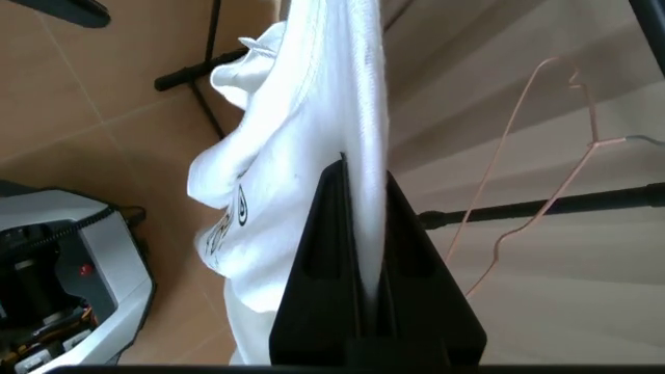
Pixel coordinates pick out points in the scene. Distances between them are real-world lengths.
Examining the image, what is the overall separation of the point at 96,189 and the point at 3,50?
482mm

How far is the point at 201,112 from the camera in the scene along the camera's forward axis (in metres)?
1.21

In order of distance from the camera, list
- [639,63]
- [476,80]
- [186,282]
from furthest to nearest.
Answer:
[186,282] > [476,80] > [639,63]

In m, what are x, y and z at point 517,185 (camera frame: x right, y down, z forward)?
(0.506, -0.009, 0.905)

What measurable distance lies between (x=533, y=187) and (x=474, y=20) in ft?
1.47

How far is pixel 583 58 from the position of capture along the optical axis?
601 mm

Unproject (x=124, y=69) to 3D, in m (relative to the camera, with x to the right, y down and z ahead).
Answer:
(-0.705, -0.406, 1.116)

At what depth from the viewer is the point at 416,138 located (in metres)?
1.13

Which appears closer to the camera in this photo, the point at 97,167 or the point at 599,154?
the point at 599,154

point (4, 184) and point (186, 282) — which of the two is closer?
point (4, 184)

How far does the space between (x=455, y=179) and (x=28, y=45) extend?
1.40m

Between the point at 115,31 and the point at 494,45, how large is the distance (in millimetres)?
1181

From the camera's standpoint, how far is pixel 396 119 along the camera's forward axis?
1.14 m

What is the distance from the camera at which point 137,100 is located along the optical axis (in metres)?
1.12

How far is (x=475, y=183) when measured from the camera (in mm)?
1033

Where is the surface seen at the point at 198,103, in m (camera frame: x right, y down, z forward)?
(-0.485, -0.311, 1.210)

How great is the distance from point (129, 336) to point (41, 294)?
228 mm

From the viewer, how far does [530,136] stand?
0.78 meters

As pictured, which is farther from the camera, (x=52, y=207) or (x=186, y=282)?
(x=186, y=282)

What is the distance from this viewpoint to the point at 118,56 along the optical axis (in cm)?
111.3

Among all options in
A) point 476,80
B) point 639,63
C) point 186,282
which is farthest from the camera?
point 186,282

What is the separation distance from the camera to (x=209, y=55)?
1230 mm

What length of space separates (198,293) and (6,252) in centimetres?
52.0
